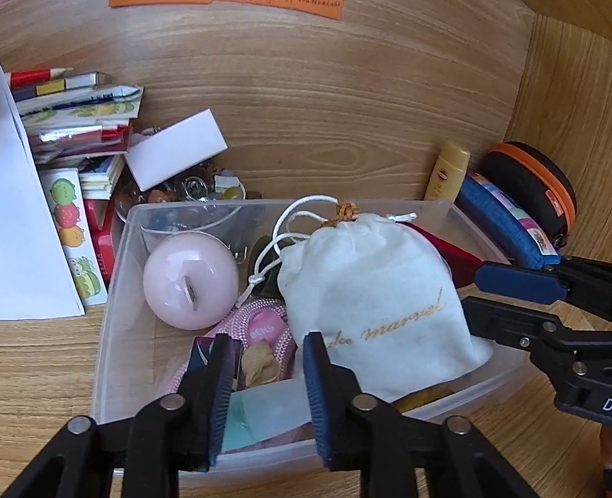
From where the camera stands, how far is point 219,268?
0.177m

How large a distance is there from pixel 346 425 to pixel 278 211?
6.39 inches

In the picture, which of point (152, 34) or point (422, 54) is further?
point (422, 54)

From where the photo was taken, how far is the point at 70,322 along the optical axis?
0.596 ft

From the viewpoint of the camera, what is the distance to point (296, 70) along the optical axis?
267 mm

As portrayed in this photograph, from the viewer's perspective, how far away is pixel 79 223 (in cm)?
16.2

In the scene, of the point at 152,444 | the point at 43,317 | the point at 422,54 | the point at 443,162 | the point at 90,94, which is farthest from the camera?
the point at 443,162

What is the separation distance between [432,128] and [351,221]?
0.921 ft

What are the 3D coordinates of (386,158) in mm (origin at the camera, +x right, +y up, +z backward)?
(100, 110, -367)

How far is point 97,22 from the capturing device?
0.548ft

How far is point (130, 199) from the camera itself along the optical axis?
20.9 centimetres

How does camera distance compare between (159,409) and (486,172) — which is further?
(486,172)

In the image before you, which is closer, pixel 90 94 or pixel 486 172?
pixel 90 94

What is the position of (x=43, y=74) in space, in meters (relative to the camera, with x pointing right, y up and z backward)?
(-0.195, 0.141, -0.149)

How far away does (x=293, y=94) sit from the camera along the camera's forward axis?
0.923ft

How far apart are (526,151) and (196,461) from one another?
0.462 metres

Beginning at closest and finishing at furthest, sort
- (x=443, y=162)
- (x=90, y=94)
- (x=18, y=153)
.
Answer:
(x=18, y=153) → (x=90, y=94) → (x=443, y=162)

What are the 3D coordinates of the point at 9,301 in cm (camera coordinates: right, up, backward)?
(-22.0, -3.7, -15.5)

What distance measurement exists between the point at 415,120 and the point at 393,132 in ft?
0.116

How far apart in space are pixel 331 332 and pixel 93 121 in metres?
0.172

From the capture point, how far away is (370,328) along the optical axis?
0.433 ft

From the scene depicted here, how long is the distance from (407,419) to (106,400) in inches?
4.01

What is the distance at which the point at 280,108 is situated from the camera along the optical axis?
28.6 cm
